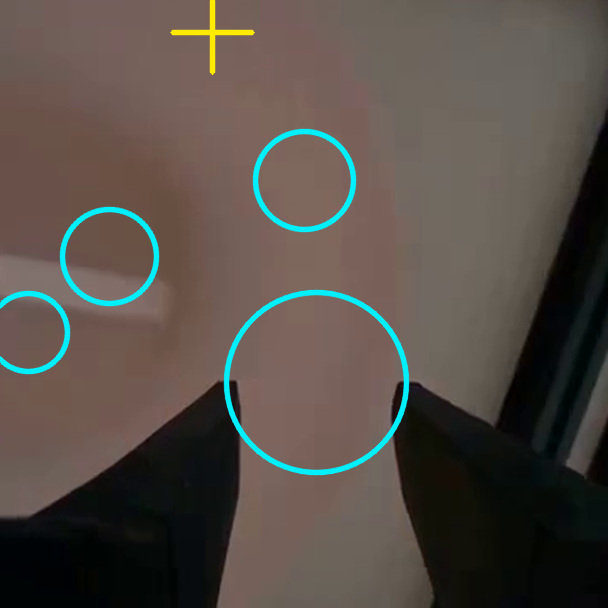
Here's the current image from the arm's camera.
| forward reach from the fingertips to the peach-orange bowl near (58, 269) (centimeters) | 6 |
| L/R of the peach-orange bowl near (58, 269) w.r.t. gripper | left |
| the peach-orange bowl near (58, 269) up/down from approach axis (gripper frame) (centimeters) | 1 up |
